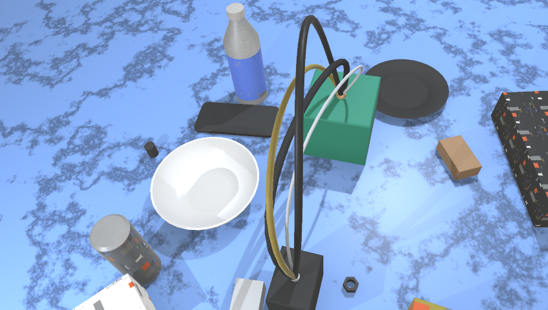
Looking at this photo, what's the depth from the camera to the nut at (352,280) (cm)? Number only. 57.1
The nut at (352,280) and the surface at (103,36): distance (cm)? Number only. 83.8
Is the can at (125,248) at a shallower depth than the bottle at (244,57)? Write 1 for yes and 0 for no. 1
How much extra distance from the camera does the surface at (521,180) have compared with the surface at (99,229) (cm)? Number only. 11.3
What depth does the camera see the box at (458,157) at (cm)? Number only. 65.4
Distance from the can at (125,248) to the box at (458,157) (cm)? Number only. 52.5
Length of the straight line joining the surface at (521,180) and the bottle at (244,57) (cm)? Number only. 49.7
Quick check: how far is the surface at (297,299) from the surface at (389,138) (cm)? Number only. 35.6
